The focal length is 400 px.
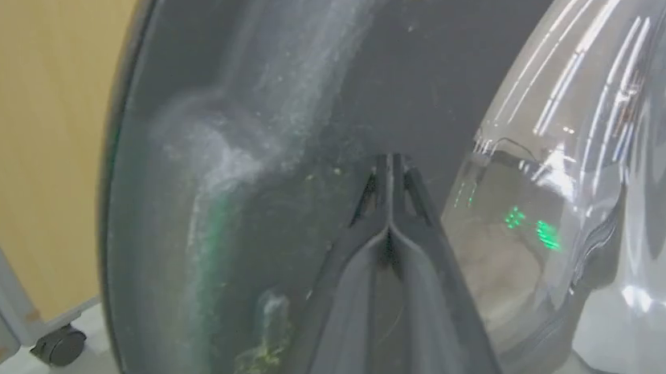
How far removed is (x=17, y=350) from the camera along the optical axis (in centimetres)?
72.6

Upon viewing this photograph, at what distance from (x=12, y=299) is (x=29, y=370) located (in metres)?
0.147

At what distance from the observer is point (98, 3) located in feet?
1.864

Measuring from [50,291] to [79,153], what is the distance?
0.791 ft

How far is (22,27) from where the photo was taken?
523 mm

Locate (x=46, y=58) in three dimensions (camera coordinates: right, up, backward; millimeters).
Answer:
(-385, 173, -563)

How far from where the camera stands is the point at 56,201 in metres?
0.667

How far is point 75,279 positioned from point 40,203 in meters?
0.159

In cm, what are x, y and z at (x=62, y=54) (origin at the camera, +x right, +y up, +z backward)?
(-37.2, 18.3, -57.4)

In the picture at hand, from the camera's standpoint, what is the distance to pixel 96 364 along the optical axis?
740 mm

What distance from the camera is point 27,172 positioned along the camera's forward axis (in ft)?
2.032

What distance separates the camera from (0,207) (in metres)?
0.618

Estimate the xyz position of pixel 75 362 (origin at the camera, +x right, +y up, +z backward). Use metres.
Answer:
(-0.429, -0.293, -0.749)

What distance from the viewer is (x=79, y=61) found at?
0.592m

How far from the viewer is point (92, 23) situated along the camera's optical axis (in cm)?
57.6
